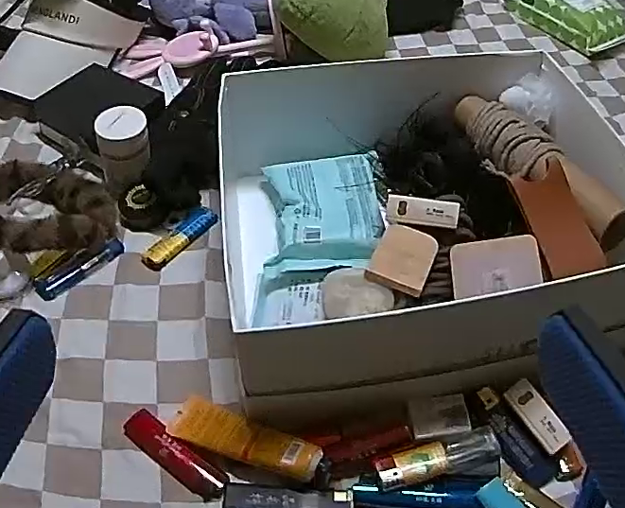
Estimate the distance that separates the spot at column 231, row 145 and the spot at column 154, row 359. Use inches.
Around 7.9 in
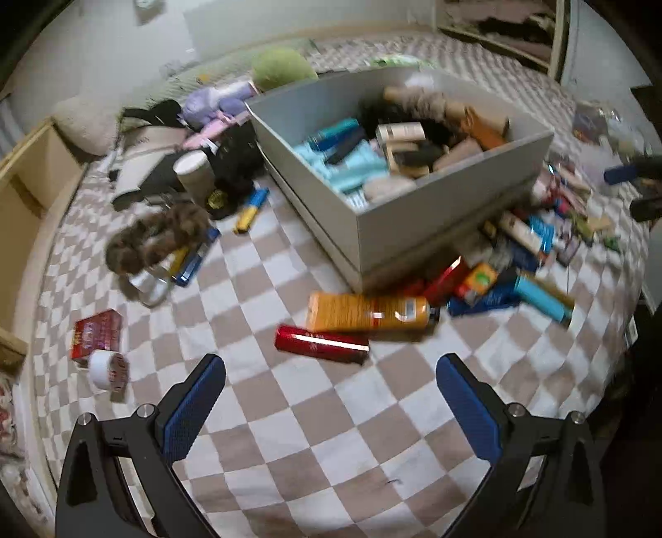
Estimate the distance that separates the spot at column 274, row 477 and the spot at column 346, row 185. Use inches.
Around 11.4 in
